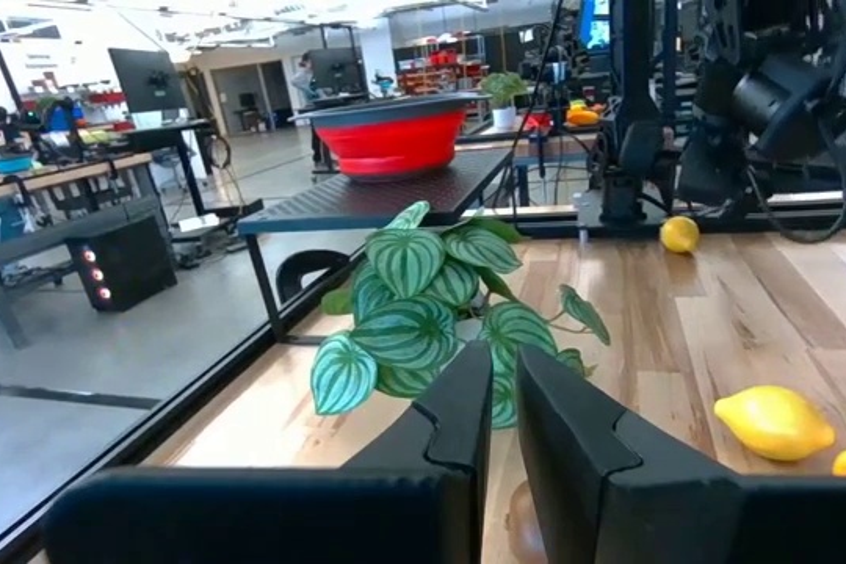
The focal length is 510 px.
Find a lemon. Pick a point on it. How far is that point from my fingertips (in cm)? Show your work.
Where the fingertips would meet: at (504, 374), depth ≈ 11.0 cm
Lemon: at (677, 234), depth ≈ 67.1 cm
Forward = object depth - fingertip depth = 67.1 - 11.0 = 56.1 cm
Right of the fingertips ≈ 28.2 cm
Down from the fingertips ≈ -8.7 cm
Distance = √(forward² + right² + down²) = √(56.1² + 28.2² + (-8.7)²) = 63.4 cm
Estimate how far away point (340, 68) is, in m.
3.94
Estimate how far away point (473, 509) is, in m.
0.07
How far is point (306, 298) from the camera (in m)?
0.65
